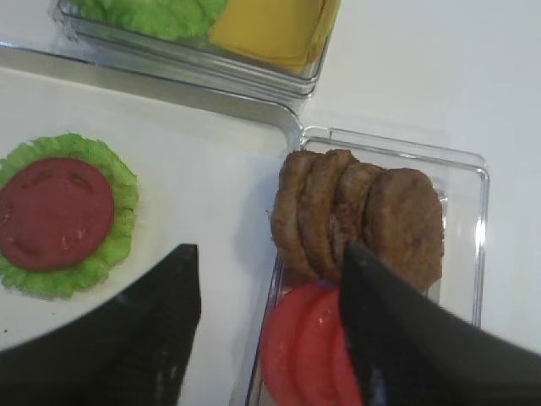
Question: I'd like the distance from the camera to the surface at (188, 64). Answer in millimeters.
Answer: 318 mm.

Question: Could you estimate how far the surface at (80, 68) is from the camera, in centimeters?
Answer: 33.6 cm.

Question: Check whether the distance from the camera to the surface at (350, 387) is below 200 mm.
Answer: No.

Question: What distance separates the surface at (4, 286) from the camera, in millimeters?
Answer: 306 mm.

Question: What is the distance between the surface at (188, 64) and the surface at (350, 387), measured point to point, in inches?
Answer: 10.0 in.

